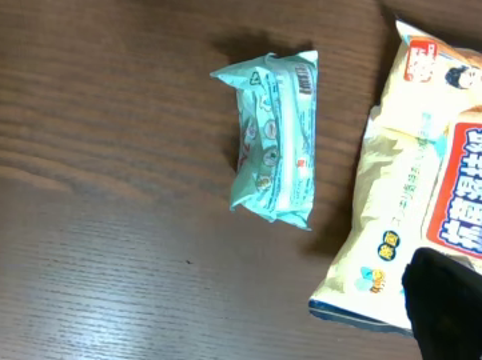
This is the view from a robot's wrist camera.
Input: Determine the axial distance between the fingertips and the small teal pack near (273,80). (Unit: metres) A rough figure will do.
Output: 0.19 metres
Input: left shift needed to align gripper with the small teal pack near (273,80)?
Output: Nope
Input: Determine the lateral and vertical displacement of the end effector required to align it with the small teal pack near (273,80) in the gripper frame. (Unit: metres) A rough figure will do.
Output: Right 0.05 metres, down 0.03 metres
